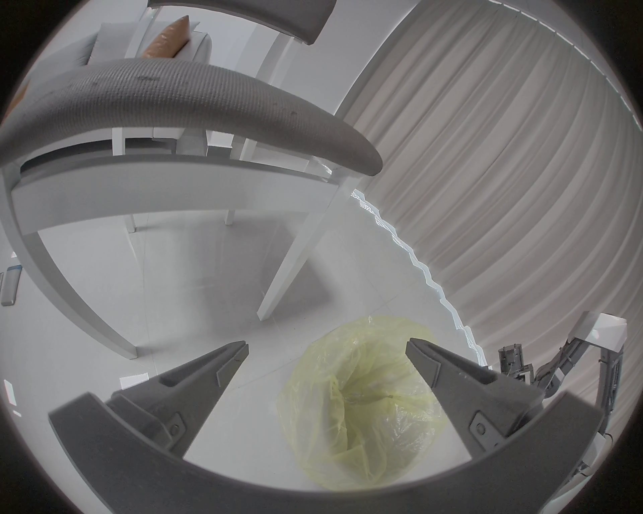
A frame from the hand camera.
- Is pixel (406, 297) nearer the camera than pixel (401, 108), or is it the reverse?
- pixel (406, 297)
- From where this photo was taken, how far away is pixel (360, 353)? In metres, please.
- 0.228 metres
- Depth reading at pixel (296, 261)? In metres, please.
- 0.274 metres
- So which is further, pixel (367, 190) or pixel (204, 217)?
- pixel (367, 190)
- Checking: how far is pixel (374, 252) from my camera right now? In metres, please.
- 0.994 metres
